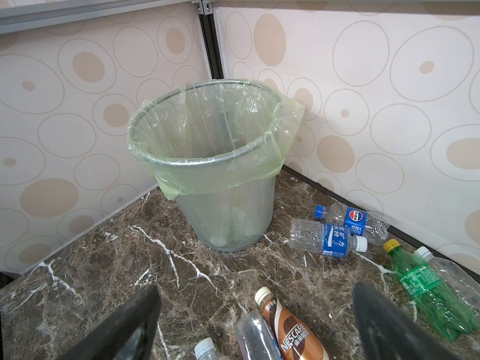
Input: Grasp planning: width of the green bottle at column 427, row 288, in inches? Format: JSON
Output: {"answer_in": 2.3}
